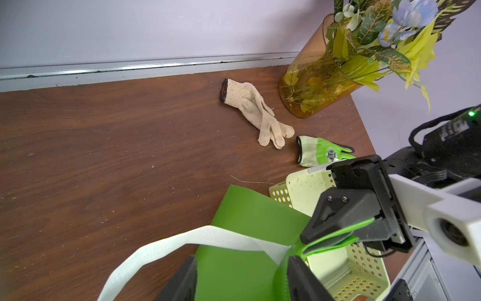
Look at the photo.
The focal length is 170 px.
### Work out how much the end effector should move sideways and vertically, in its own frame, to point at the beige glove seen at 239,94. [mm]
left by 2 mm; up by 39 mm

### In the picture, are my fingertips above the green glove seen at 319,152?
no

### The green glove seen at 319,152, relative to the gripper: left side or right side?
right

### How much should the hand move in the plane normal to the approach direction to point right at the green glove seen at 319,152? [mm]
right by 220 mm; down by 101 mm

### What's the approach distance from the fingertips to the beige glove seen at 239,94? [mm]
about 379 mm

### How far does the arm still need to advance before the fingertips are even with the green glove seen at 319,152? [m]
about 0.367 m

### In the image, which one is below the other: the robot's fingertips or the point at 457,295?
the point at 457,295

